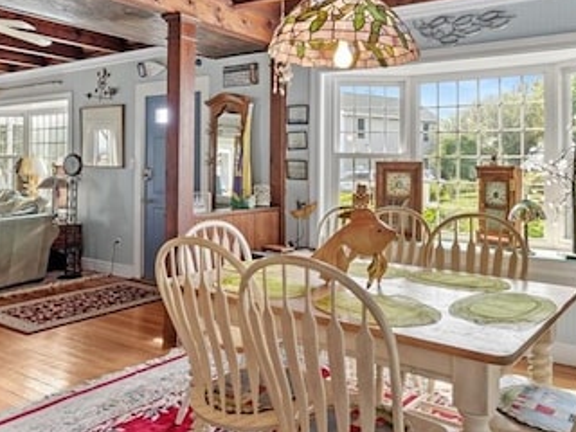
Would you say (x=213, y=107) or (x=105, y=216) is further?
(x=105, y=216)

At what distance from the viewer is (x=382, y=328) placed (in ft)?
4.46

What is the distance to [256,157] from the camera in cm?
488

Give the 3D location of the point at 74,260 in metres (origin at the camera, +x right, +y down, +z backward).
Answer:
(-2.24, 0.44, -6.25)

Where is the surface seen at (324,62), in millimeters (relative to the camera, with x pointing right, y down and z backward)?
(163, -671, -2361)

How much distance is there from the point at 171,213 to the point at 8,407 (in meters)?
1.38

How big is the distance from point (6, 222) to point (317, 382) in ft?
15.6

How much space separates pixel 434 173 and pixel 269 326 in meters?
2.80

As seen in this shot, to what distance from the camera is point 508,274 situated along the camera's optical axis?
8.73ft

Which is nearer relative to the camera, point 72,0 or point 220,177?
point 72,0

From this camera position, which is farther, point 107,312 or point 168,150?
point 107,312

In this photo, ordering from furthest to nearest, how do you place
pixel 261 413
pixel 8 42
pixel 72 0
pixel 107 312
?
pixel 8 42 → pixel 107 312 → pixel 72 0 → pixel 261 413

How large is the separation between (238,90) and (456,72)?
6.54 feet

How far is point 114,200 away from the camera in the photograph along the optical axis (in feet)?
20.4

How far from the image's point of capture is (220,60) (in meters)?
5.14

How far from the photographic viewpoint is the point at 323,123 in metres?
4.41

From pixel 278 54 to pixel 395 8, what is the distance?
2.00 metres

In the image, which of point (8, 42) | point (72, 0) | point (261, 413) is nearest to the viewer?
point (261, 413)

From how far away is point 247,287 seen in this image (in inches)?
60.6

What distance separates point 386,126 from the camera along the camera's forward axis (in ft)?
14.0

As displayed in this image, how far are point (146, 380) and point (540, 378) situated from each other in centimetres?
209

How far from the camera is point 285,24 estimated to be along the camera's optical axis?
2117 mm

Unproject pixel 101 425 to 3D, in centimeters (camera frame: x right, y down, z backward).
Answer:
(-84, 94, -276)
